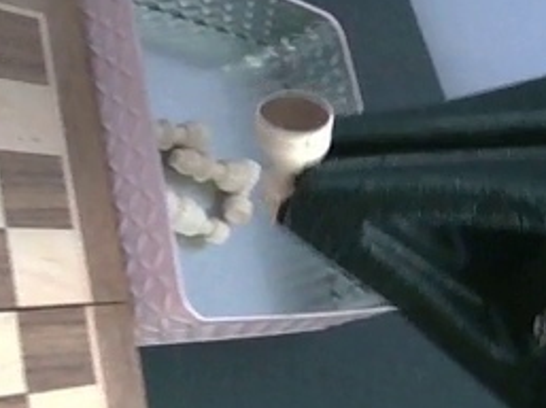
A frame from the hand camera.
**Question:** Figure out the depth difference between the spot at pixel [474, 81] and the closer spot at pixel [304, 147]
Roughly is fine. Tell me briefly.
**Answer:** Roughly 0.57 m.

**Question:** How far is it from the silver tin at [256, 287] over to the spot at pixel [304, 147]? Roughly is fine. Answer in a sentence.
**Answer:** I get 0.27 m.

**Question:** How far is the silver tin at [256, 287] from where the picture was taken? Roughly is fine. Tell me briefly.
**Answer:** Depth: 0.43 m.

